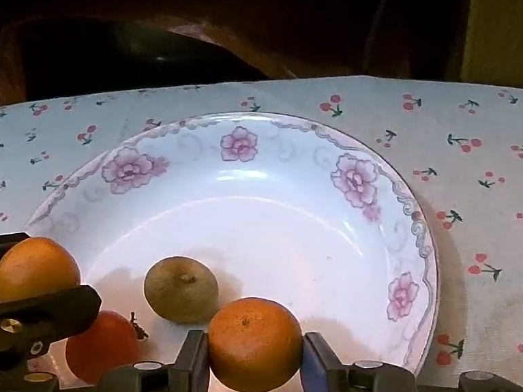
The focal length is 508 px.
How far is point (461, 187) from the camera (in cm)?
23.6
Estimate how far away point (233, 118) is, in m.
0.245
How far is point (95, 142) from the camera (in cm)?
30.9
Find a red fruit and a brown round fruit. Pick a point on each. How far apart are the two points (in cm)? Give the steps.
Red fruit: pixel (103, 348), depth ≈ 17.7 cm
Brown round fruit: pixel (182, 290), depth ≈ 19.2 cm
Gap across the image ≈ 3.4 cm
Depth gap = 19.2 − 17.7 = 1.5 cm
Distance = √(gap across the image² + depth gap²) = √(3.4² + 1.5²) = 3.7 cm
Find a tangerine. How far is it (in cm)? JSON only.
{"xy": [255, 345], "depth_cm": 13.8}
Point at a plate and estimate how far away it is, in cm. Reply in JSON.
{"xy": [284, 212], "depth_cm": 23.2}
